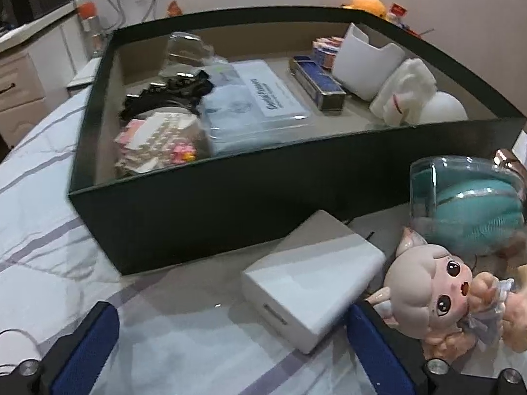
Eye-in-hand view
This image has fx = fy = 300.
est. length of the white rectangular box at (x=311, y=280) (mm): 51
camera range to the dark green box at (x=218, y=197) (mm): 107
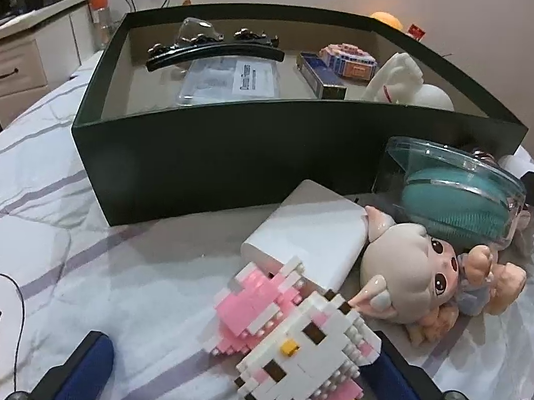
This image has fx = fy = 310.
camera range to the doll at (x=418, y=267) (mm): 92
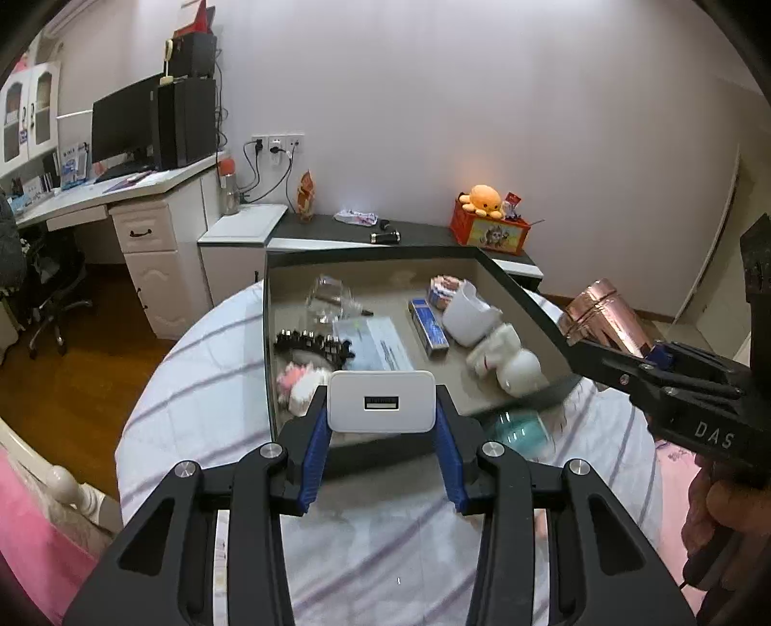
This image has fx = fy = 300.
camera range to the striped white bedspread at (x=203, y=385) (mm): 223
